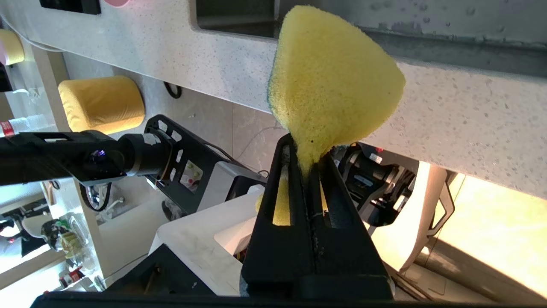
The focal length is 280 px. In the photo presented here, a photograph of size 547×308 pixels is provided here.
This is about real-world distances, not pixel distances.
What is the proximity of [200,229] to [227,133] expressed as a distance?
142.5cm

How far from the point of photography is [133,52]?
55.6 cm

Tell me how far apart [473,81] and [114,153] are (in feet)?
1.719

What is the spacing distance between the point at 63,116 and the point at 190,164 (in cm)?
79.0

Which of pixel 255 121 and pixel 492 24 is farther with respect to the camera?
pixel 255 121

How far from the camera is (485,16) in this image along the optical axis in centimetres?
38.6

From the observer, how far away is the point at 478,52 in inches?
13.26

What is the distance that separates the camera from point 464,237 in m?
1.110

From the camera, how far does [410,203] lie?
945mm

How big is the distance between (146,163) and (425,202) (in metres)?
0.861

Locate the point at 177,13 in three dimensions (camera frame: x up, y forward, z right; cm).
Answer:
(23.4, 45.1, -15.8)

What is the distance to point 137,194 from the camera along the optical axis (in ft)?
9.074

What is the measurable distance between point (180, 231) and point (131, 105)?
6.696ft

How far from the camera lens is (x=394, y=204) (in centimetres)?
104.8

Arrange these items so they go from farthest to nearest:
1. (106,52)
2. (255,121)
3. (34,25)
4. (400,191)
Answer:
(255,121), (400,191), (34,25), (106,52)

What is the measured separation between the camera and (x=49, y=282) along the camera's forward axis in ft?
9.623

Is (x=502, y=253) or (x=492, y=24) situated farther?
(x=502, y=253)

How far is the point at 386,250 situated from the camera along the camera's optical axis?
1054 mm

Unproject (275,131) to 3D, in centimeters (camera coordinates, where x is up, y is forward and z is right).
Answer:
(12.9, 148.1, 0.9)

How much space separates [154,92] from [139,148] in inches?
66.68

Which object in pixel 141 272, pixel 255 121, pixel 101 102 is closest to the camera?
pixel 141 272

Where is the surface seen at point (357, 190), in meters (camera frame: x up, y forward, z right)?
(-0.126, 1.015, 0.309)

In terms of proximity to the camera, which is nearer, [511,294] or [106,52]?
[106,52]
